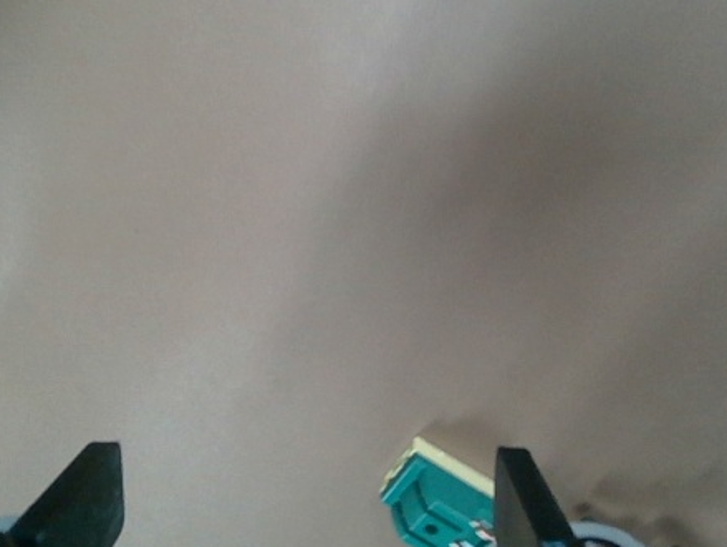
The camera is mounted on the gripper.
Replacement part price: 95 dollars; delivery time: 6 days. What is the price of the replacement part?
95 dollars
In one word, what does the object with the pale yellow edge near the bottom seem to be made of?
Plastic
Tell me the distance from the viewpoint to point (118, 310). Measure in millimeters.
435 mm
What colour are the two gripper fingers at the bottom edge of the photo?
Black
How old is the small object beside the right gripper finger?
The photo can't show how old it is, so I can't tell.
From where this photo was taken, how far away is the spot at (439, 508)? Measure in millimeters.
402 mm
